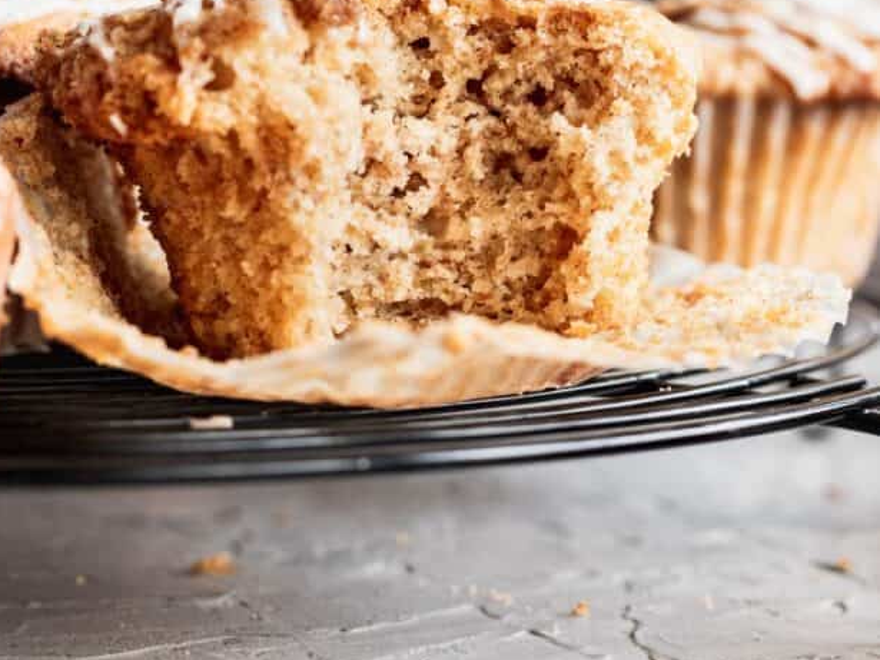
Prompt: How far does the halved muffin at 387,145 lie from the point of view of this shot? Use centimetres.
Response: 28.6cm.

Prompt: From this vantage point, how far off is pixel 13,65? Use centimetres.
Response: 30.2cm.

Prompt: Along the viewing direction, how far away is the pleated paper muffin liner at 411,350? Use centimetres.
Response: 25.4cm.

Prompt: distance from the halved muffin at 387,145 to the pleated paper muffin liner at 411,350? Use centimetres.
Response: 3.8cm.

Prompt: Depth to pixel 261,183, please. Use centimetres.
Response: 27.9cm.

Prompt: How distant is pixel 291,158 from pixel 13,65? Use centimetres.
Response: 4.7cm.

Prompt: What's the distance to pixel 291,12 from the camera position? Use centimetres.
Response: 27.2cm.

Prompt: Quick check: how far is pixel 291,12 from pixel 261,183? Use centimetres.
Response: 2.2cm.

